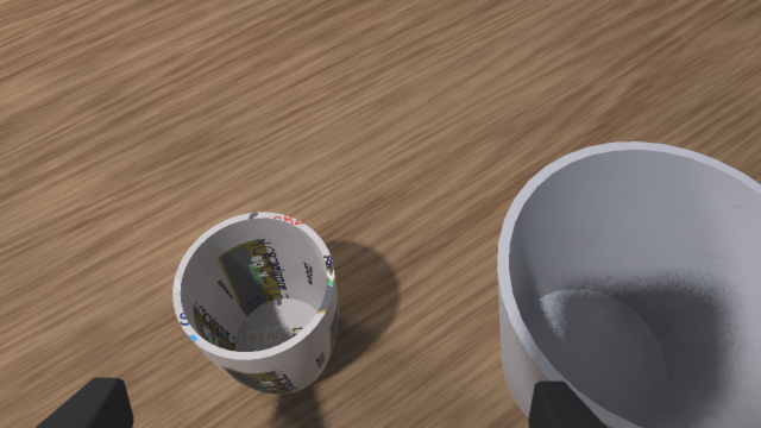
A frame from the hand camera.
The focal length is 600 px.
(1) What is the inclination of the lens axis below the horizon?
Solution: 59 deg
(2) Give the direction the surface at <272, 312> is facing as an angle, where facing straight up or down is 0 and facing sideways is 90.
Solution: 0 deg
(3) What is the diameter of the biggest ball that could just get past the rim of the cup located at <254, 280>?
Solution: 43 mm
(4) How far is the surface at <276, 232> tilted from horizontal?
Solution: 89 deg
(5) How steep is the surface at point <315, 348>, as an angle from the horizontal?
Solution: 88 deg
